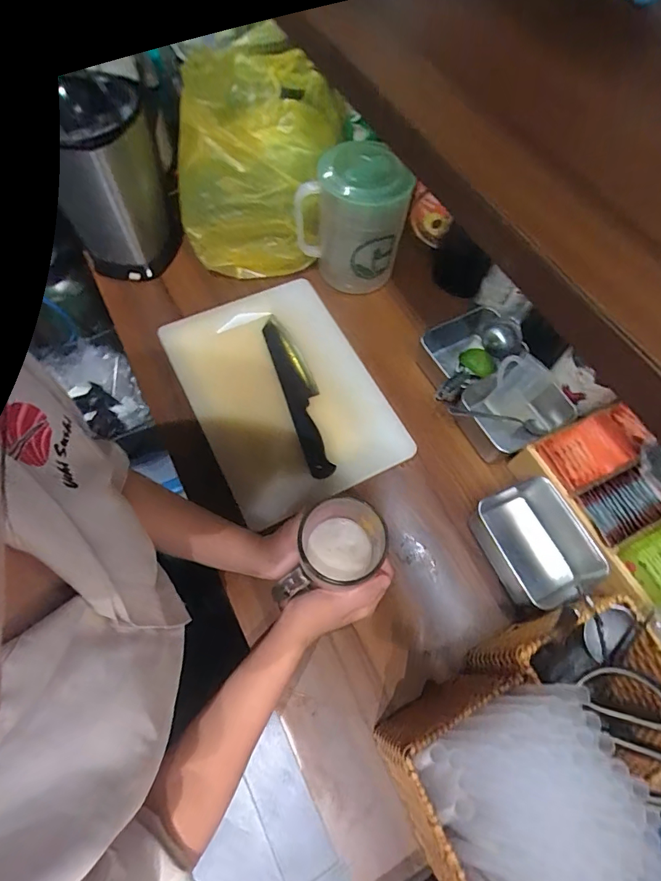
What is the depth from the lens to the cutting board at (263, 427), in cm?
63.6
